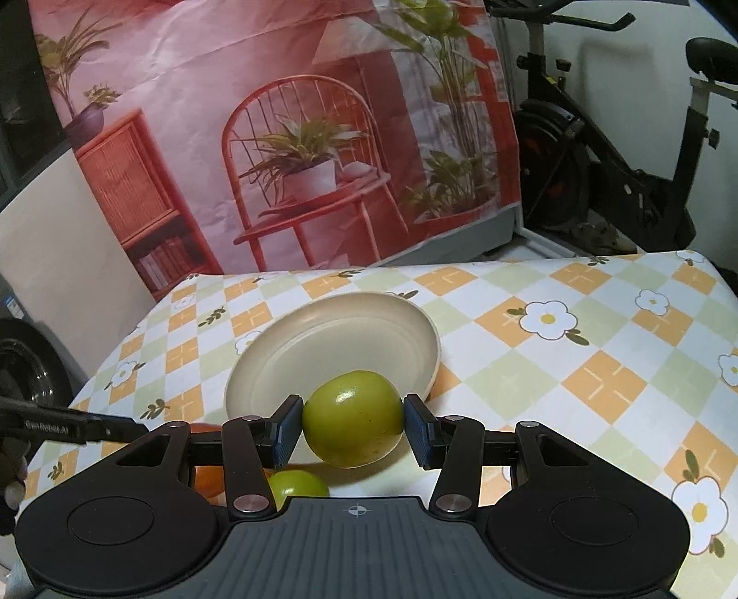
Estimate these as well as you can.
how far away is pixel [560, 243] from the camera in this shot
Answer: 42.7 inches.
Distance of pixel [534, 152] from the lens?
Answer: 39.3 inches.
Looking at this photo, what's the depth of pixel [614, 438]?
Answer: 6.9 inches.
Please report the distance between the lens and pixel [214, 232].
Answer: 32.2 inches.
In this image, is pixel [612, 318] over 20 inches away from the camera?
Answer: No.
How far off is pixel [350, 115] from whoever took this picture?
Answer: 31.0 inches.
